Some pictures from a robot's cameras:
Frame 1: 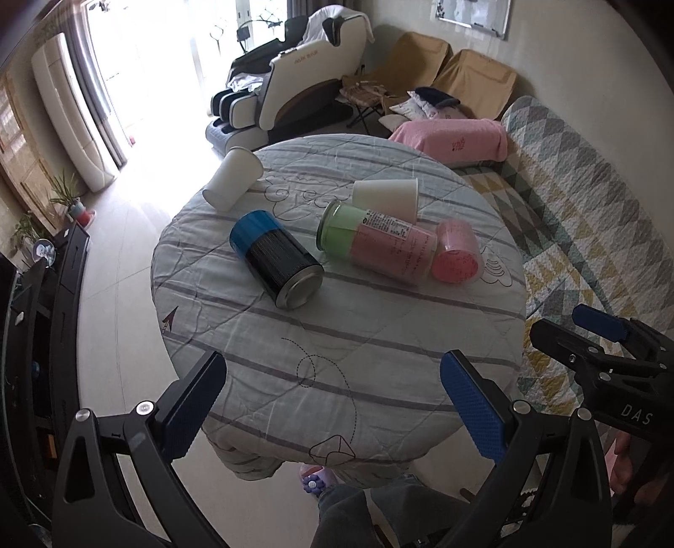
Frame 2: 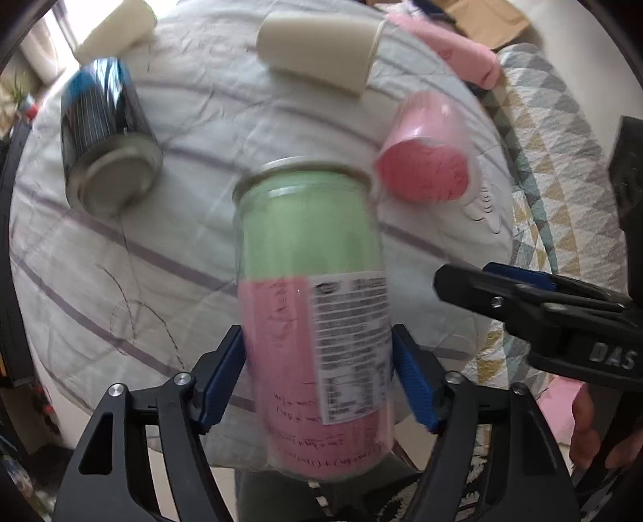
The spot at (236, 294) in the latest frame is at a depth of 13.1 cm.
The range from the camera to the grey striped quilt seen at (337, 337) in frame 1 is 27.4 cm.
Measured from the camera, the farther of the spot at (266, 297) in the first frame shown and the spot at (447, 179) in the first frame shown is the spot at (447, 179) in the first frame shown.
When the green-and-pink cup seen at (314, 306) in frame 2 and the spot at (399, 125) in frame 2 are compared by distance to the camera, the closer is the green-and-pink cup seen at (314, 306) in frame 2.
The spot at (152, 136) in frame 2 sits 9.9 cm from the camera.
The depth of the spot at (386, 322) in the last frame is 9.6 cm.
